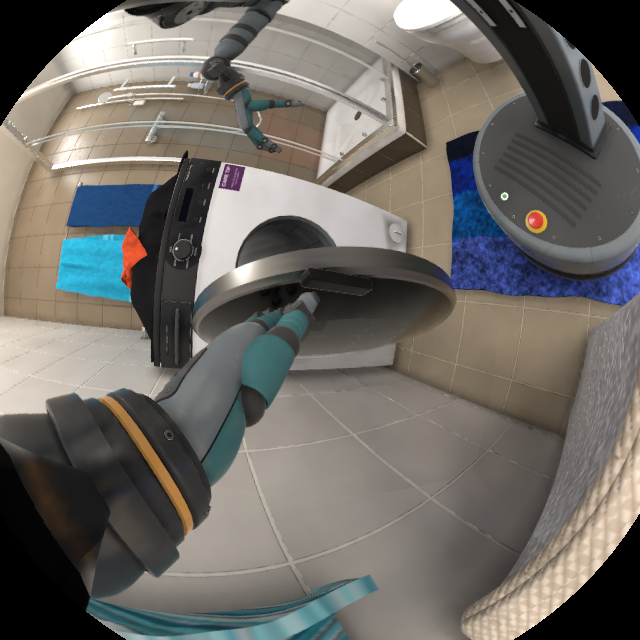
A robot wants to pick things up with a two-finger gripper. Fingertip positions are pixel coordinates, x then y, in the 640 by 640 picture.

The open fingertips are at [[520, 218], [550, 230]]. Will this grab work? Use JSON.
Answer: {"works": true}

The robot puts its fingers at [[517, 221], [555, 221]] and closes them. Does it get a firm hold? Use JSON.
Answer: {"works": true}

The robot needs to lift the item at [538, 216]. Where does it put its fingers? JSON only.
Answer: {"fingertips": [[524, 225], [547, 215]]}

